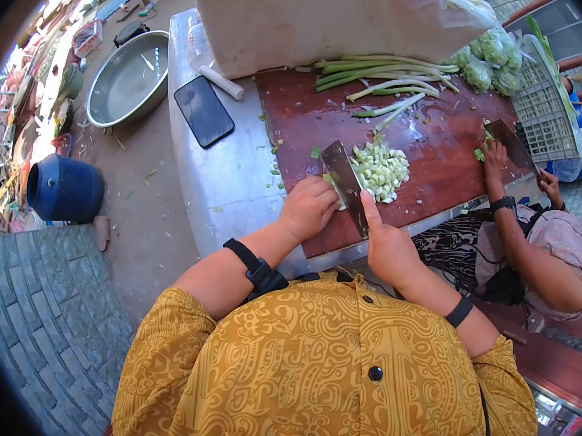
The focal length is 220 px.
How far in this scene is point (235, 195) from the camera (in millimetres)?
403

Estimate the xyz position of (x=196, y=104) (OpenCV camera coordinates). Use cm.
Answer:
(-19.4, -22.8, 37.8)

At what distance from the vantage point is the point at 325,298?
198 millimetres

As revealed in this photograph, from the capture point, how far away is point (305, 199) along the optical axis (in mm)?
347

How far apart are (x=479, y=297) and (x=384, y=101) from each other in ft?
2.086

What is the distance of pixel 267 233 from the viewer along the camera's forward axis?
0.340m

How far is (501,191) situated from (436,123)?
0.258 metres

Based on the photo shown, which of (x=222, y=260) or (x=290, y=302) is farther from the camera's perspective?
(x=222, y=260)

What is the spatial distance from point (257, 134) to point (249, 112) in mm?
52

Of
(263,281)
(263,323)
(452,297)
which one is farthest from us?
(263,281)

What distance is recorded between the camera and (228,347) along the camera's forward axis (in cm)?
15.6

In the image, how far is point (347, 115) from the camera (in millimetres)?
412

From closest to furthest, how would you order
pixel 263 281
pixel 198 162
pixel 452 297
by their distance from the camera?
pixel 452 297, pixel 263 281, pixel 198 162

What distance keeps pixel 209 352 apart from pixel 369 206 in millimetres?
274

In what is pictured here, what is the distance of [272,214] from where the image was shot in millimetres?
407

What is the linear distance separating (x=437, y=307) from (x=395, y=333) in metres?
0.129

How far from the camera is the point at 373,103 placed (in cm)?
41.5

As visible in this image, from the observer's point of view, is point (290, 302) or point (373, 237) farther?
point (373, 237)

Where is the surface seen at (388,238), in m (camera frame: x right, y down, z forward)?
(0.134, 0.028, 0.286)

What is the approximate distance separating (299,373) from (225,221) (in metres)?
0.314

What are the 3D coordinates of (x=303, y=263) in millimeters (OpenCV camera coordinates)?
(24, 87, 419)

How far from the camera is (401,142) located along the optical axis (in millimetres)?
423
